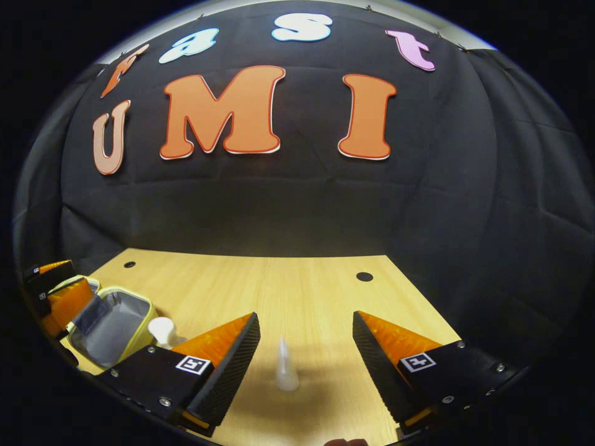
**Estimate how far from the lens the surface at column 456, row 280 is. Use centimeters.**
56

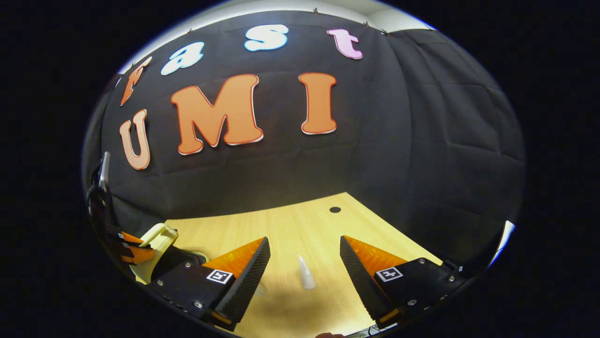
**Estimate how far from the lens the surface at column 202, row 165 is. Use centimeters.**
53

